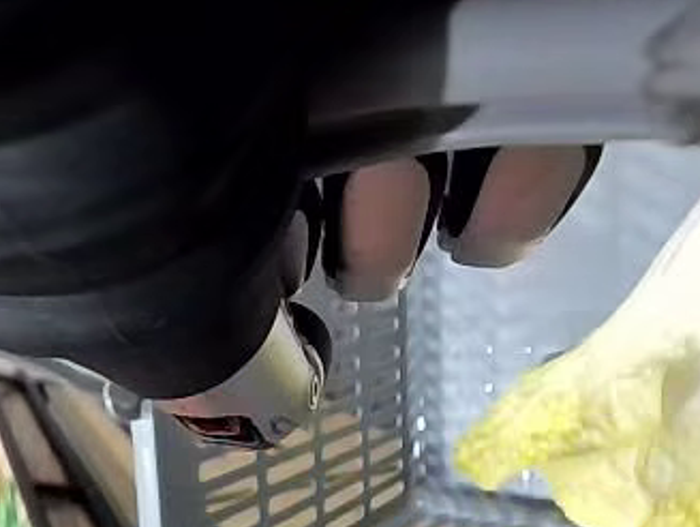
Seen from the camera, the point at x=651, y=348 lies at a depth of 11.2 in.
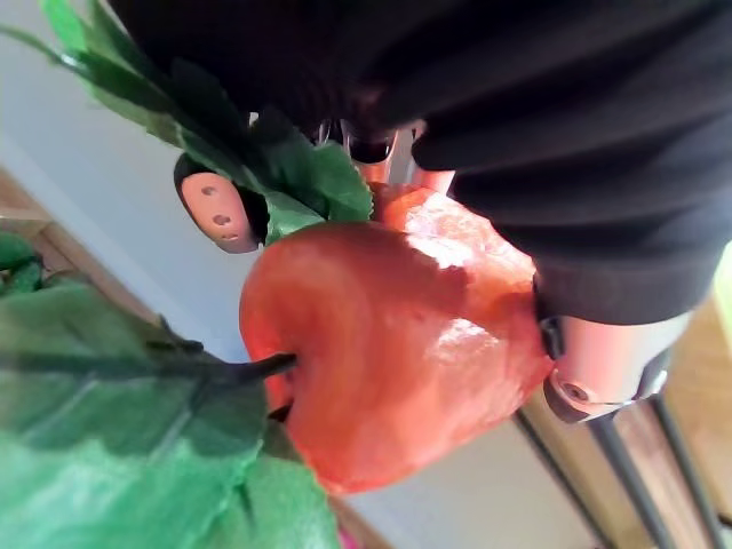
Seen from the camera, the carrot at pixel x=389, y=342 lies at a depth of 2.5 in.
